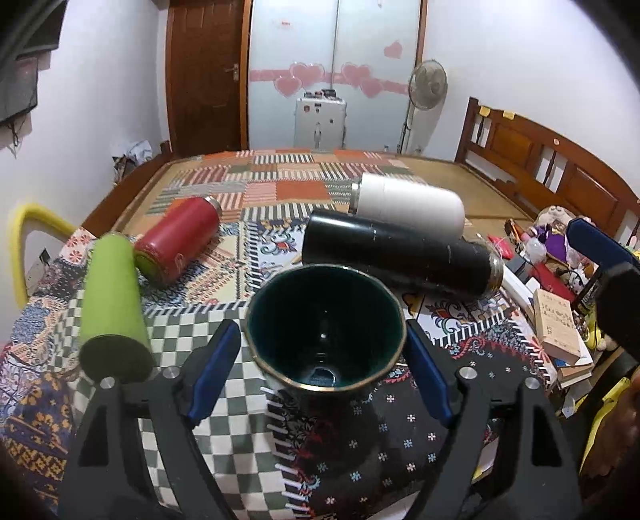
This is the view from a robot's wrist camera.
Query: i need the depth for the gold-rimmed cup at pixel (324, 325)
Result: 6.0 inches
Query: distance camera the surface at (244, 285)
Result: 9.7 inches
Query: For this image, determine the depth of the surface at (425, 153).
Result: 77.5 inches
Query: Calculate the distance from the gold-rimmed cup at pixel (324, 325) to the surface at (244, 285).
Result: 4.9 inches
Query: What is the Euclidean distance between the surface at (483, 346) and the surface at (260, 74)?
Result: 87.1 inches
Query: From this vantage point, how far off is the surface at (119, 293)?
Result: 6.0 inches
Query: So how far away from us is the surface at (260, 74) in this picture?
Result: 61.9 inches
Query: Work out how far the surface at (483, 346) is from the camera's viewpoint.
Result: 7.7 inches
